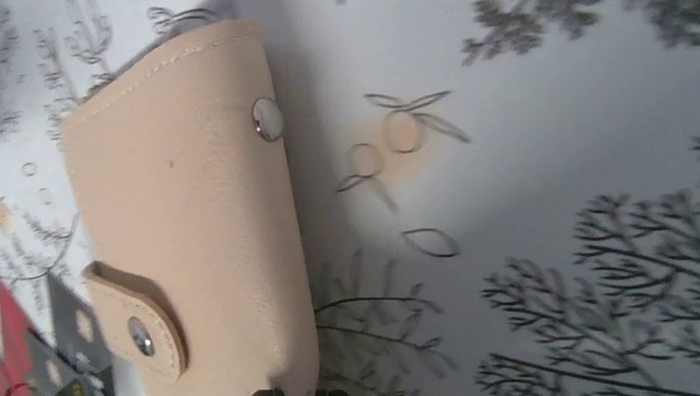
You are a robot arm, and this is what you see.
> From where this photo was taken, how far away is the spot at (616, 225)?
Approximately 0.069 m.
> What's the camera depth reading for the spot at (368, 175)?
Approximately 0.090 m.
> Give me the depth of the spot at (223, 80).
Approximately 0.084 m.
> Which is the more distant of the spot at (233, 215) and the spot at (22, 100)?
The spot at (22, 100).
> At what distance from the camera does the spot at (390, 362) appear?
Approximately 0.098 m.
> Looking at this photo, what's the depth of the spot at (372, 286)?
Approximately 0.096 m.
